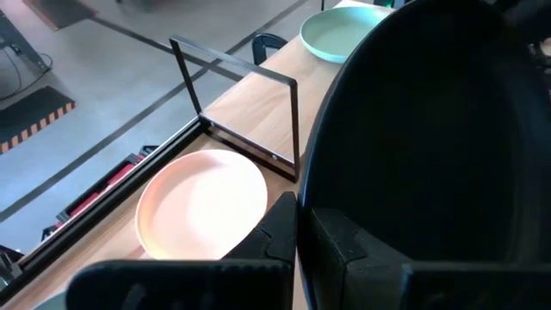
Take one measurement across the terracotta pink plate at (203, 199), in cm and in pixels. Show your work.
Actual size ~ 18.9 cm
Edges: (138, 204), (266, 204)
Size in the image = 266 - 138 = 128 px
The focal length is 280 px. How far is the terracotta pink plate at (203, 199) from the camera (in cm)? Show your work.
Depth = focal length * actual size / size in the image = 280 * 18.9 / 128 = 41.3 cm
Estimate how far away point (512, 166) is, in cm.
15.9
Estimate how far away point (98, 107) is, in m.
2.108
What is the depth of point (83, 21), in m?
3.172
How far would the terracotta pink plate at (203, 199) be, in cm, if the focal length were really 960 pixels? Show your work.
Depth = focal length * actual size / size in the image = 960 * 18.9 / 128 = 141.8 cm
